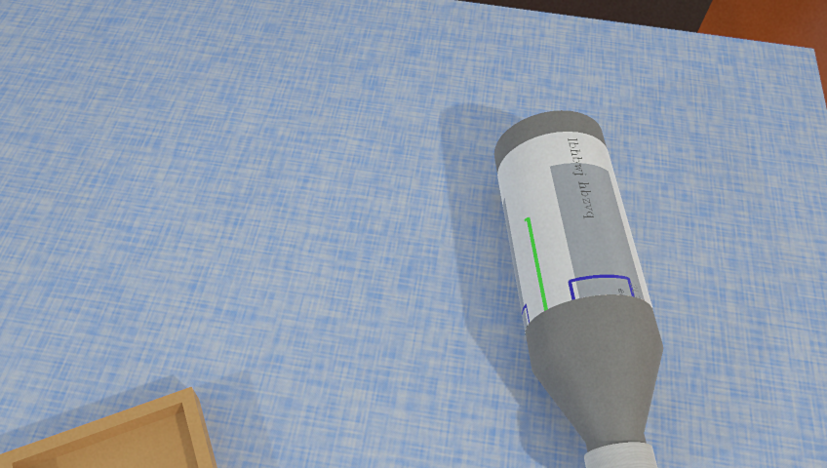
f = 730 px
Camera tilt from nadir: 33 degrees
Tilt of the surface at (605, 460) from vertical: 47 degrees
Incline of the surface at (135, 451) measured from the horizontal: 0 degrees
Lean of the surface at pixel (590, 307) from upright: 76 degrees
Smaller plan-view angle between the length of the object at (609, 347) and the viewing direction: 8 degrees
